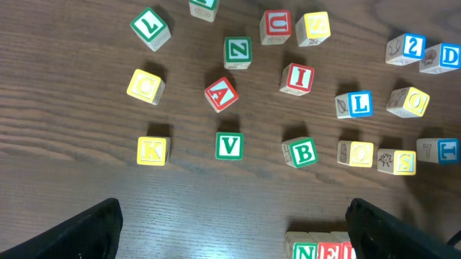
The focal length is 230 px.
Choose up or down. In the frame, which way is the wooden block located at 312,24 from the wooden cube located at 408,100?
(1) down
(2) up
2
In terms of the image's left and right, which way does the wooden cube located at 408,100 go to reach the wooden block located at 312,24?
(1) left
(2) right
1
If the gripper travels 0.32 m the way it's pointing, do its fingertips pass the point level with the wooden block located at 312,24?
(1) No
(2) Yes
2
